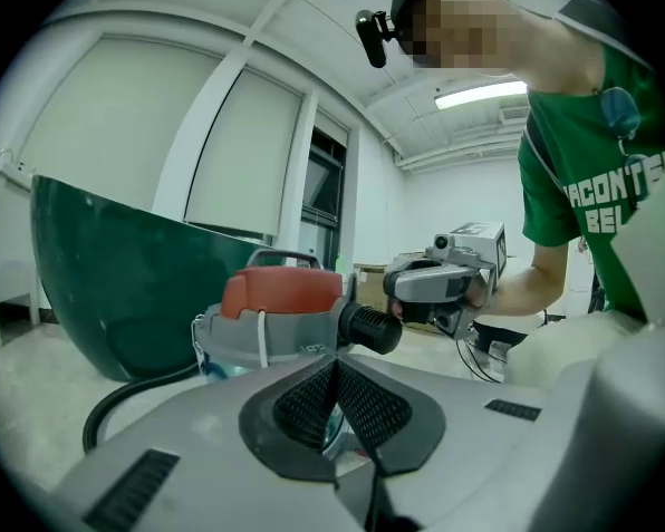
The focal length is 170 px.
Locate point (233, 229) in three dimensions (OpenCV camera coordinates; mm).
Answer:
(-800, -304, 1239)

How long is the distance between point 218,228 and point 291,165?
2.921 feet

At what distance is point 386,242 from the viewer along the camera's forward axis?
2430mm

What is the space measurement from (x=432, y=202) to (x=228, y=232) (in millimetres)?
3028

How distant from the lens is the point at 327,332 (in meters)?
0.217

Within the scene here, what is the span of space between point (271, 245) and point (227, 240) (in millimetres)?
1077

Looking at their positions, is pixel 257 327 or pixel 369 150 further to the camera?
pixel 369 150

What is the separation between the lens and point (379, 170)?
232.6cm

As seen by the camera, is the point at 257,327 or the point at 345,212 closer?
the point at 257,327

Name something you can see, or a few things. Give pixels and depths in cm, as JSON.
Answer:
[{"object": "inlet", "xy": [370, 329], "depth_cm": 18.0}]

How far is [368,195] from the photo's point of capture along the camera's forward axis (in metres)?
2.126

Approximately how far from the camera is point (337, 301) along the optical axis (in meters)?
0.232

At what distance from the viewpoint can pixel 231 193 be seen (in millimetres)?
1179

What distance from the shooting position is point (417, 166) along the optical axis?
2708 millimetres

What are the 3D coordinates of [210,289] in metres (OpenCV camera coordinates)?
(-0.402, 0.075, 0.479)

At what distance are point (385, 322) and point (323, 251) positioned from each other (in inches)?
77.61

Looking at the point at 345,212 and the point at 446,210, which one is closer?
the point at 345,212

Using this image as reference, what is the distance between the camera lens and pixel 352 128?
6.800 ft
